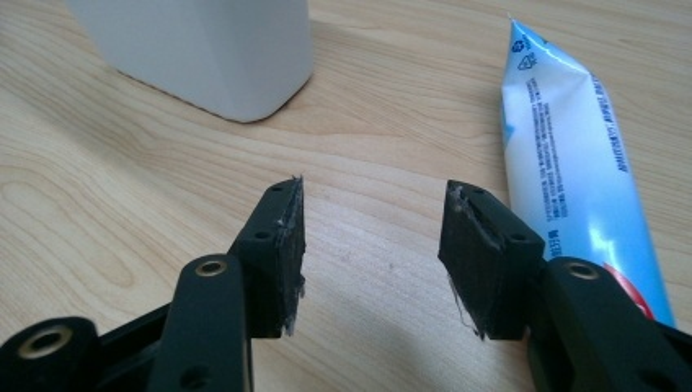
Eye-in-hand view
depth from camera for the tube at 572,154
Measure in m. Roughly 0.137 m from the viewpoint.
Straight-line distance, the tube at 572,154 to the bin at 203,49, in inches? That's roughly 6.5 in.
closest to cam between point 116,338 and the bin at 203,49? Going with point 116,338.
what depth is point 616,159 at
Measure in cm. Close to 12.8 cm.
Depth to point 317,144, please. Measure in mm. Close to 194 mm.
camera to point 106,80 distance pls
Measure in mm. 235 mm.
